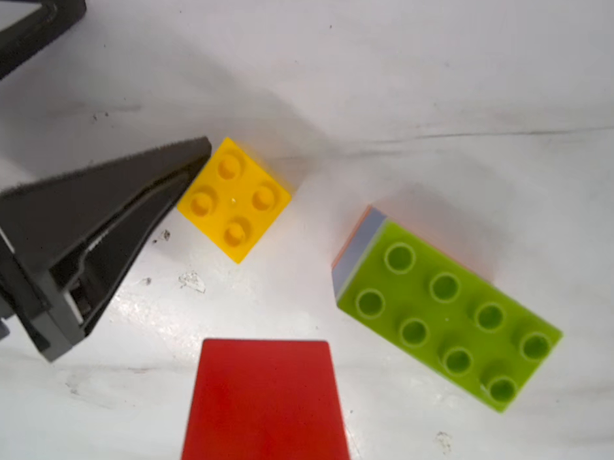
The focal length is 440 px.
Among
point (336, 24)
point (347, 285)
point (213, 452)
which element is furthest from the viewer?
point (336, 24)

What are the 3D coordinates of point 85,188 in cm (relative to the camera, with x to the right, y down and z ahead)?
(-6.3, -1.1, 11.8)

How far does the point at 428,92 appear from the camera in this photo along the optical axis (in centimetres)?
19.1

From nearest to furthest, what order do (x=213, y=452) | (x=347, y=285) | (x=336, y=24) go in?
(x=213, y=452) < (x=347, y=285) < (x=336, y=24)

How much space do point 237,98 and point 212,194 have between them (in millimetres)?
55

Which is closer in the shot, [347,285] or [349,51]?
[347,285]

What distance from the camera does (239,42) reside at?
0.190 m

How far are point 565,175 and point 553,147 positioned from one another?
0.039 feet

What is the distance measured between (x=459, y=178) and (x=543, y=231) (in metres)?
0.041

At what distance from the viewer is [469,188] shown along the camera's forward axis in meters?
0.195

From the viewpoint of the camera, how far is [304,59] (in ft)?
0.625

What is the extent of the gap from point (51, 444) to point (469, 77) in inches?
10.31

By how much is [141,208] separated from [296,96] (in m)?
0.084

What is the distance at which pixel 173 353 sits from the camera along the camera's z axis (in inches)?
8.17

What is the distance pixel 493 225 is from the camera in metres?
0.197

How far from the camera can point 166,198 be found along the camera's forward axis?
148mm

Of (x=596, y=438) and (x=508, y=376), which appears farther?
(x=596, y=438)

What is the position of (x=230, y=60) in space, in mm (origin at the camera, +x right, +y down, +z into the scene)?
(-34, -67, 191)

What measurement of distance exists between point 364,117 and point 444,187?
0.144 ft

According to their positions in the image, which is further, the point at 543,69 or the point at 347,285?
the point at 543,69

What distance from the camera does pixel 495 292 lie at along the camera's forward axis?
0.141 metres

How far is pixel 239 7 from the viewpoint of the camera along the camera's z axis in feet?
0.619

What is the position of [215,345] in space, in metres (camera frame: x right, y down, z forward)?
(-0.022, 0.025, 0.099)
